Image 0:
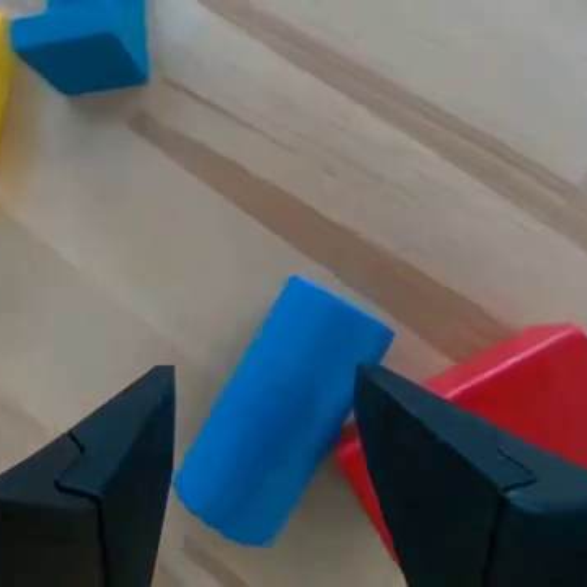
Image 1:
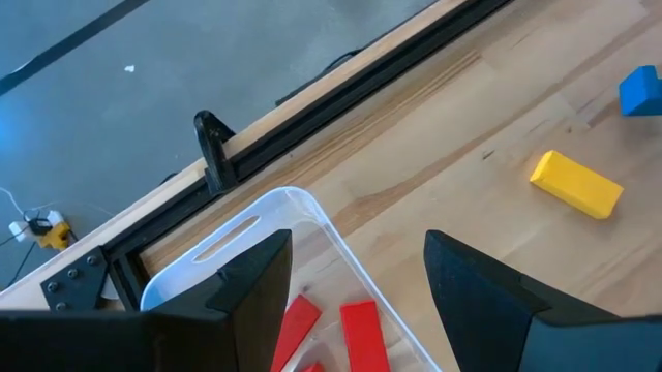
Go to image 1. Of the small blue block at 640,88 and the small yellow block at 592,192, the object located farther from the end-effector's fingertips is the small blue block.
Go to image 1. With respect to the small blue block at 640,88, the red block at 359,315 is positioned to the left in the frame.
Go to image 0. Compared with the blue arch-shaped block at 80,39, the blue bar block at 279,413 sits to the right in the photo.
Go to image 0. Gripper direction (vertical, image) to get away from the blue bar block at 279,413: up.
